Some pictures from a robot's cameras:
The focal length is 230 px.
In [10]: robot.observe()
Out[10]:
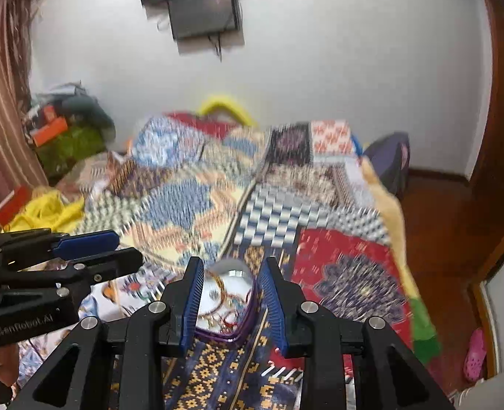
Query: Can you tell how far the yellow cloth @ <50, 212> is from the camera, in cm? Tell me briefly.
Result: Approximately 51.7 cm.
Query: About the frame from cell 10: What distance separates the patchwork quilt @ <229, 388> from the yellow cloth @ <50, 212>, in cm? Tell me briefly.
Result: 74.2 cm or so.
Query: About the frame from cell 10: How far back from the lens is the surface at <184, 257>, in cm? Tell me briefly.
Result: Approximately 29.9 cm.
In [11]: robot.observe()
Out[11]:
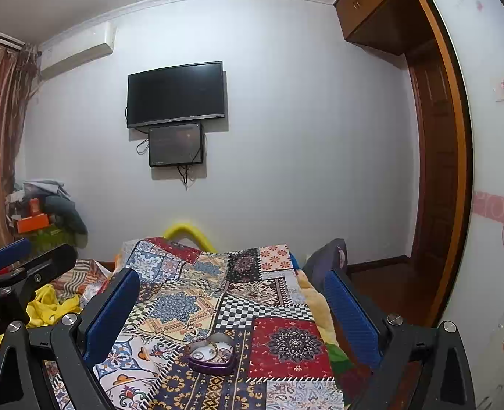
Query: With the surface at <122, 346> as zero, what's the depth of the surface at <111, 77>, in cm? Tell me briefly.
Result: By about 103.9 cm.
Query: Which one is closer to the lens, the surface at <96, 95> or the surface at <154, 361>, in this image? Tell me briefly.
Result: The surface at <154, 361>, it seems.
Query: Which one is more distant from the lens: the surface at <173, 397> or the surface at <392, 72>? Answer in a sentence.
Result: The surface at <392, 72> is farther.
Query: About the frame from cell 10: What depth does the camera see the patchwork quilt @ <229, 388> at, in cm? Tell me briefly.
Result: 15.5 cm from the camera.
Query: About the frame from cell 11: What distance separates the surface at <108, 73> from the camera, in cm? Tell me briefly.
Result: Depth: 135.7 cm.
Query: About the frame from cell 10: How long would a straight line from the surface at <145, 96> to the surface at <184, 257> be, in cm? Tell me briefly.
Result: Straight line: 146.4 cm.
